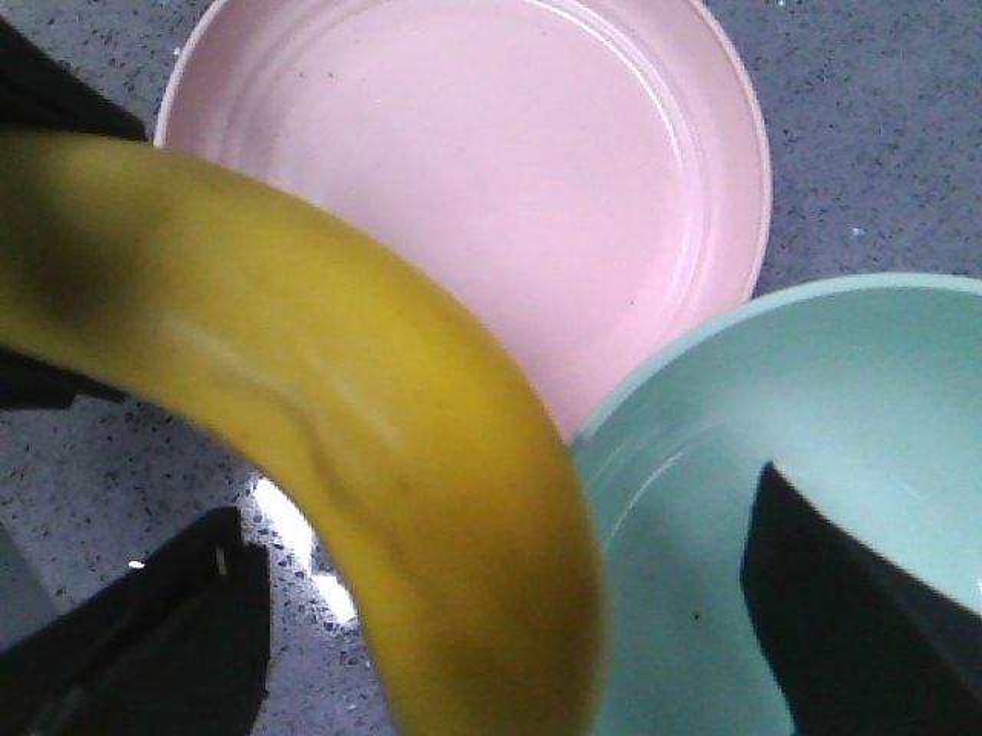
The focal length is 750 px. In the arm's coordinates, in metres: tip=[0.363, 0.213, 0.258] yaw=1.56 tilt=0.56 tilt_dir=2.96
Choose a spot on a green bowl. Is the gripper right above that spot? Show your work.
Green bowl: pixel (844, 382)
Where the gripper would land: (505, 557)
Gap right in the image ≈ 0.108 m
Gap up in the image ≈ 0.040 m
Image right, in the arm's axes = (cos(yaw), sin(yaw)) = (cos(1.56), sin(1.56)) = (0.011, 1.000)
Image up, in the arm's axes = (-sin(yaw), cos(yaw)) = (-1.000, 0.011)
Move = gap right × image right + gap up × image up = 0.108 × (0.011, 1.000) + 0.040 × (-1.000, 0.011) = (-0.039, 0.108) m
Target = tip + move = (0.363, 0.213) + (-0.039, 0.108) = (0.324, 0.321) m
Length of the move = √((-0.039)² + 0.108²) = 0.115 m
Lined up (within 0.02 m)? 0.115 ≥ 0.02, so no
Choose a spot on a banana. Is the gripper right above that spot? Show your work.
Banana: pixel (164, 276)
Where the gripper would land: (505, 557)
Gap right in the image ≈ -0.048 m
Gap up in the image ≈ 0.040 m
Image right, in the arm's axes = (cos(yaw), sin(yaw)) = (cos(1.56), sin(1.56)) = (0.011, 1.000)
Image up, in the arm's axes = (-sin(yaw), cos(yaw)) = (-1.000, 0.011)
Move = gap right × image right + gap up × image up = -0.048 × (0.011, 1.000) + 0.040 × (-1.000, 0.011) = (-0.041, -0.048) m
Target = tip + move = (0.363, 0.213) + (-0.041, -0.048) = (0.322, 0.165) m
Length of the move = √((-0.041)² + (-0.048)²) = 0.063 m
Lined up (within 0.02 m)? 0.063 ≥ 0.02, so no
